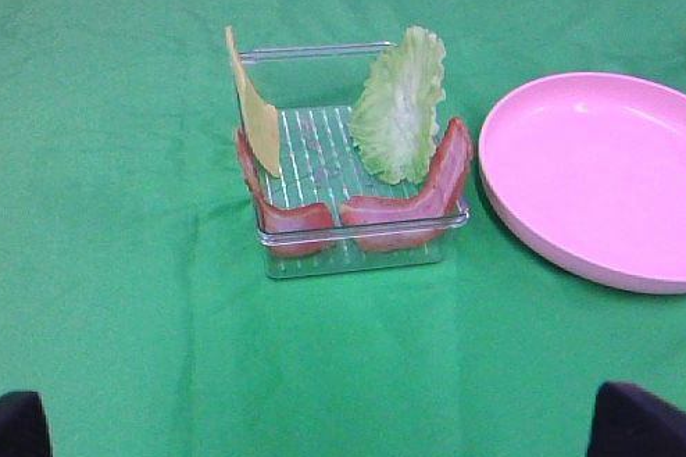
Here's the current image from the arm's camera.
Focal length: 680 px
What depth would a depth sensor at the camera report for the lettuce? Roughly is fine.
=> About 49 cm.
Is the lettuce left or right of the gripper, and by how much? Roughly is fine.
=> Right: 6 cm.
